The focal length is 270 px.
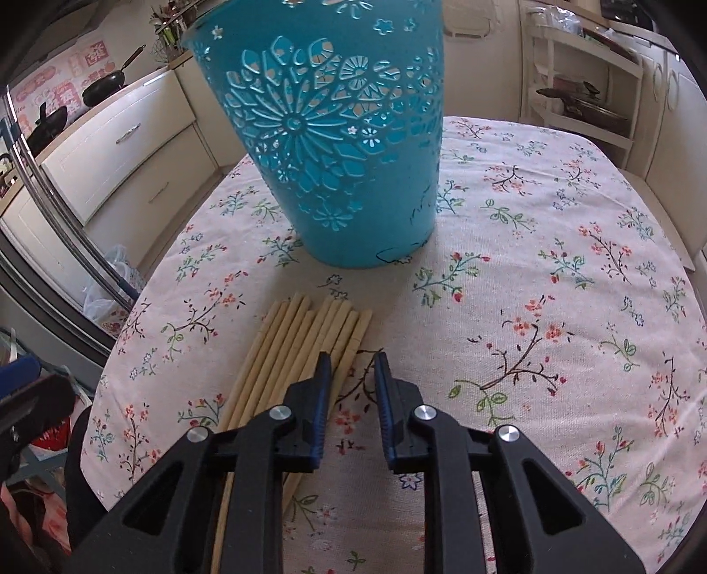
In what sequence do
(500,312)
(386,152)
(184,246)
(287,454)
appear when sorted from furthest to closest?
(184,246)
(500,312)
(386,152)
(287,454)

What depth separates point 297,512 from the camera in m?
0.091

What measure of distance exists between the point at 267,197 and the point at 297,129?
0.164m

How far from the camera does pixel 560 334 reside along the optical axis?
114 mm

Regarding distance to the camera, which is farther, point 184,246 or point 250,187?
point 250,187

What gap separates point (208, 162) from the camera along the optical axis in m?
1.187

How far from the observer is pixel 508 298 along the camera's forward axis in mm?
135

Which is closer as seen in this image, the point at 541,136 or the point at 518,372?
the point at 518,372

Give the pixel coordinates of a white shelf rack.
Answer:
[588,88]

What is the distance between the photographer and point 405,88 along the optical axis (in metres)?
0.081

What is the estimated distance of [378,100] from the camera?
0.082 metres

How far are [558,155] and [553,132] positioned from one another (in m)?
0.077

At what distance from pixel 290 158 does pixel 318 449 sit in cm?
11.1

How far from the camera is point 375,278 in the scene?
0.531 ft

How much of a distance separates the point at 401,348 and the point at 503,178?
179 millimetres

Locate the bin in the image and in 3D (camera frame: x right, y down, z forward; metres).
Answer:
[336, 132], at (-0.007, -0.063, 0.091)

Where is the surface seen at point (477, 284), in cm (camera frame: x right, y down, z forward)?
(7.0, -0.7, 14.4)

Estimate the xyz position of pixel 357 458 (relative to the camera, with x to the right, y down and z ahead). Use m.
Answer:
(0.001, 0.072, 0.104)

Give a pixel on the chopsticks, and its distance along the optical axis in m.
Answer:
(301, 345), 0.142 m

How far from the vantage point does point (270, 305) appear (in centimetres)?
16.5
